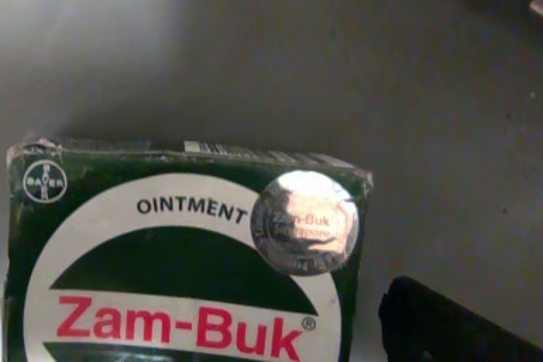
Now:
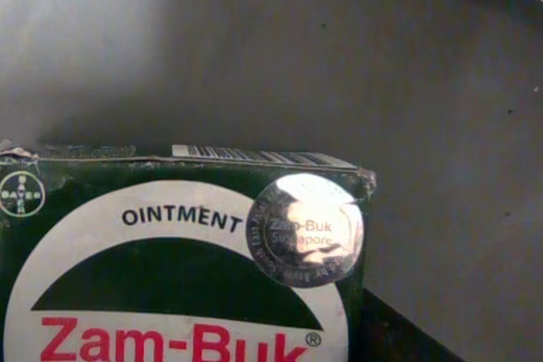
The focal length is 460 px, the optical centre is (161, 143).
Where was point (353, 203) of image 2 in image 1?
[350, 200]
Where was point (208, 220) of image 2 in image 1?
[215, 211]
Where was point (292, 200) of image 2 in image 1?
[294, 196]
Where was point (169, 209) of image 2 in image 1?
[181, 200]
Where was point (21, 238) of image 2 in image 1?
[43, 222]
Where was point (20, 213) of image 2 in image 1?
[43, 199]
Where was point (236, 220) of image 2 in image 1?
[241, 212]
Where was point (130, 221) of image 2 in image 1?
[144, 210]
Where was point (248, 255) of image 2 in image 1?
[252, 245]
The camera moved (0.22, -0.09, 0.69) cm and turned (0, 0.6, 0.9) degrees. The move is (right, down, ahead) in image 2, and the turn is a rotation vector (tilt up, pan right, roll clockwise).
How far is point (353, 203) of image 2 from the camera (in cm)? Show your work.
In image 1: (350, 200)
Lens distortion: small
Without the rotation = (350, 200) rotated by (0, -0.6, -0.9) degrees = (345, 197)
Parallax in x = 345 - 353 = -8 px, too small to triangulate
Depth by eye ≈ 7.2 cm
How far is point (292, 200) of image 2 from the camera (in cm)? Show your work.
In image 1: (294, 196)
Lens distortion: small
Without the rotation = (294, 196) rotated by (0, -0.6, -0.9) degrees = (290, 194)
Parallax in y = 194 - 200 = -6 px, too small to triangulate
Depth by eye ≈ 7.2 cm
